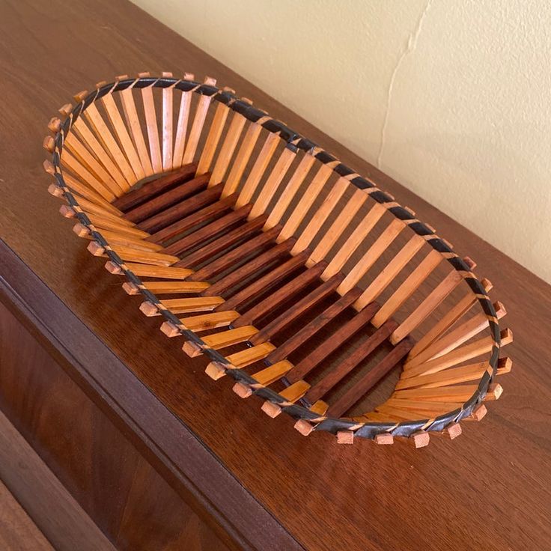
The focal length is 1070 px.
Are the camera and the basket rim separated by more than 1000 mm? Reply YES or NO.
NO
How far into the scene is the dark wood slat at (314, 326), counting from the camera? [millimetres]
I'd say 626 mm.
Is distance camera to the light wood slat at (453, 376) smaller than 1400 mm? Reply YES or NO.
YES
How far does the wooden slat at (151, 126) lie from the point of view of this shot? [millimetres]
The wooden slat at (151, 126) sits about 687 mm away.
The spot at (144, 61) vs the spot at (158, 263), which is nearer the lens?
The nearer one is the spot at (158, 263).
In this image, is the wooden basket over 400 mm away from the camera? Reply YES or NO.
YES
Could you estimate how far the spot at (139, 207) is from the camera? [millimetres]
Maybe 669 mm.
